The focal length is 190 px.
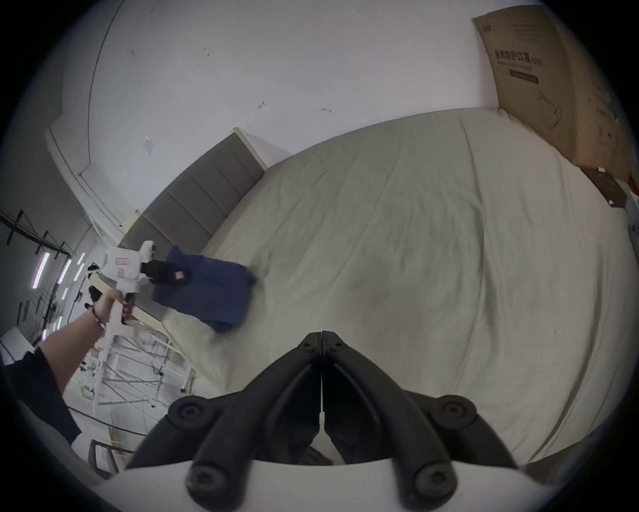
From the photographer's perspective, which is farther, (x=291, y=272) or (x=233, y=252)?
(x=233, y=252)

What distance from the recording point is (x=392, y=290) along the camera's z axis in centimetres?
25.4

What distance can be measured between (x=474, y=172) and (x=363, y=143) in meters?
0.482

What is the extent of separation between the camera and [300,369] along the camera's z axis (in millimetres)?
73

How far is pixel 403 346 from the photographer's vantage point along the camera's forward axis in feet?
0.655

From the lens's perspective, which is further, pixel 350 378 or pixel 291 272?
pixel 291 272

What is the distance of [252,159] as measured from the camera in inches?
43.30

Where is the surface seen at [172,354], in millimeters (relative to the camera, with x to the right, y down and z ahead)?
(-1352, 900, 1241)

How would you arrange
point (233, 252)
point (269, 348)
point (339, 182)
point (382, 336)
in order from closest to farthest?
point (382, 336) → point (269, 348) → point (339, 182) → point (233, 252)

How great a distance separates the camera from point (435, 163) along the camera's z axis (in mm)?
381

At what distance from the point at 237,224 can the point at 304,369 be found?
0.772m

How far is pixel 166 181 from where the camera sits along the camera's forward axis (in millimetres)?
1613

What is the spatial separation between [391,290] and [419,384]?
13.4cm

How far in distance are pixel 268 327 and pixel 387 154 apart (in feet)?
1.906

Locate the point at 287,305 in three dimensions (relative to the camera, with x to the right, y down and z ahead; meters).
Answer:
(-0.058, 0.089, 0.332)

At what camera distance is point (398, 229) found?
0.316 meters

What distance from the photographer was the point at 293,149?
107.8 centimetres

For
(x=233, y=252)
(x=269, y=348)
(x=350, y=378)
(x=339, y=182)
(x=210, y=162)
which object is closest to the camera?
(x=350, y=378)

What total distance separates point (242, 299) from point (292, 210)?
0.298 meters

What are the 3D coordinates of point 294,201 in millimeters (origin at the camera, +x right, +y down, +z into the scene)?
(-80, -179, 594)

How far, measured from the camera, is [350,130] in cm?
88.8

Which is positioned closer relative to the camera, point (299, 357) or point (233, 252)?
point (299, 357)

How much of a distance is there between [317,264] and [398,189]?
247mm
